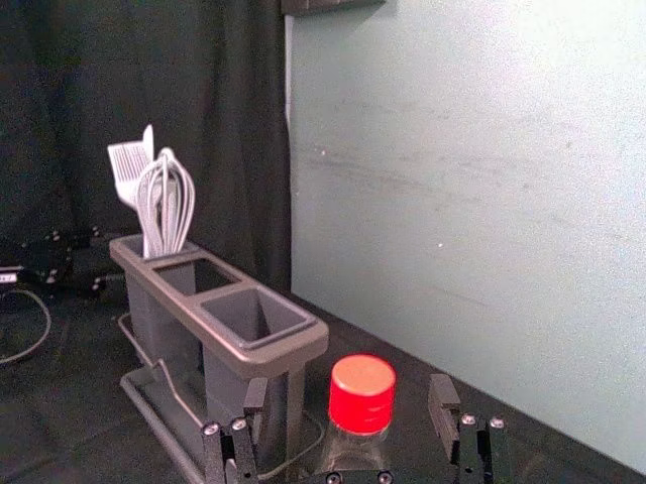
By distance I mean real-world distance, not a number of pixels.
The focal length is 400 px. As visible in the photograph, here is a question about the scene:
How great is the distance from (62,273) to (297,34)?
2.441 feet

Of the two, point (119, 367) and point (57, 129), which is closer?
point (119, 367)

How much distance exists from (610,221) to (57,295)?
721mm

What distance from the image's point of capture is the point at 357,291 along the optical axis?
0.956 meters

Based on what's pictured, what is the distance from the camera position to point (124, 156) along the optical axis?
0.330 meters

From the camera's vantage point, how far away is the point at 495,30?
62.2cm

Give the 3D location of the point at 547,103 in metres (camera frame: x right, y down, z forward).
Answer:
(0.339, -0.211, 0.594)

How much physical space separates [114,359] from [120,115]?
566 mm

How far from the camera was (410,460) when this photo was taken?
13.91 inches

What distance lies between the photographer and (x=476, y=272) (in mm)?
733

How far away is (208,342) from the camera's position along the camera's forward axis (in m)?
0.229

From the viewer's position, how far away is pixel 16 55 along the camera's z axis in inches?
26.51

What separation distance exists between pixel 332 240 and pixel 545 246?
477 mm

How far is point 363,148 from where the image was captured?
33.47 inches

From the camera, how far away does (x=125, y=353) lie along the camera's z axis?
466 mm

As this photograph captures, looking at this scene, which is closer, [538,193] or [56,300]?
[56,300]

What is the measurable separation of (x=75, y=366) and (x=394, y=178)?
0.625 m

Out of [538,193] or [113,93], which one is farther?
[113,93]

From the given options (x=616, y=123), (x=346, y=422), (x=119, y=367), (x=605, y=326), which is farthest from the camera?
(x=605, y=326)

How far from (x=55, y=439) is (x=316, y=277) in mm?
742

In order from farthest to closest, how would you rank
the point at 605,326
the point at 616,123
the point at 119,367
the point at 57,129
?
the point at 57,129 > the point at 605,326 > the point at 616,123 > the point at 119,367

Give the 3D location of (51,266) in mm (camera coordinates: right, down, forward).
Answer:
(-287, 25, 417)

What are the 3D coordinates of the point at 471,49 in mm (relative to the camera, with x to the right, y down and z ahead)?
(247, -320, 653)
